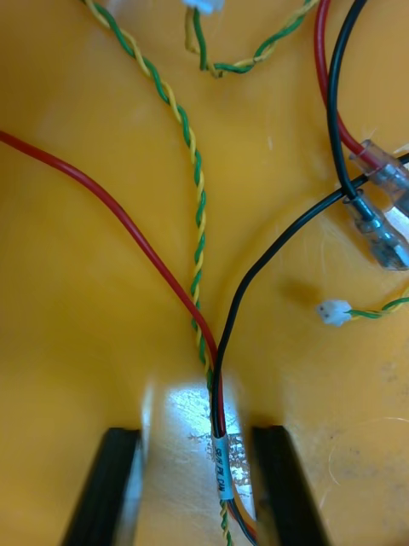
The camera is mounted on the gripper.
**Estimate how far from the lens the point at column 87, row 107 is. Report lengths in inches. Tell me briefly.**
About 2.6 inches.

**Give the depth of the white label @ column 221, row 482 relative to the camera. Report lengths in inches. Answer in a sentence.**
It's 3.9 inches away.

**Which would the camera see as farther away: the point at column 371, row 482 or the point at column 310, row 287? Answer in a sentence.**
It's the point at column 371, row 482.

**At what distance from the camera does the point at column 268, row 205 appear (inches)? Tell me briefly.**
Around 2.9 inches.

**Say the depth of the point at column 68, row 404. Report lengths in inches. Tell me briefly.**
3.6 inches or so.

